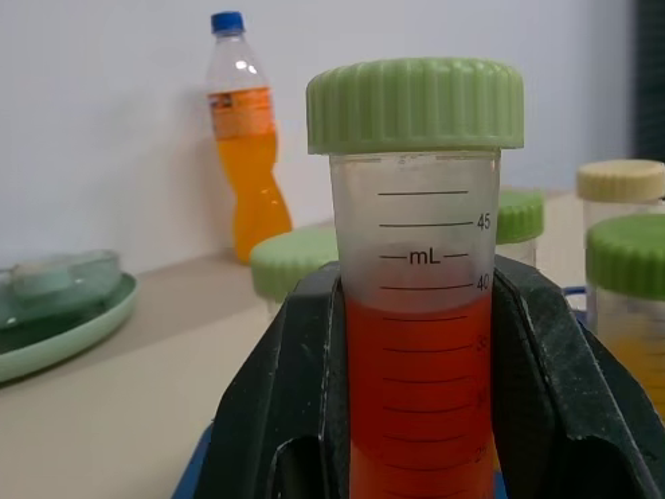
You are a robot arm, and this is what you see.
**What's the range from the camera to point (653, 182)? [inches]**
7.5 inches.

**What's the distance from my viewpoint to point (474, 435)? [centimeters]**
8.2 centimeters.

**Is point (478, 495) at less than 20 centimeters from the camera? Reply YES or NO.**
YES.

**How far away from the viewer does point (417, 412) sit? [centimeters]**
8.0 centimeters.

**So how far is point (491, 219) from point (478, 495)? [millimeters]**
46 millimeters.

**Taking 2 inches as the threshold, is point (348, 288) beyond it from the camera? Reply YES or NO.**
YES.

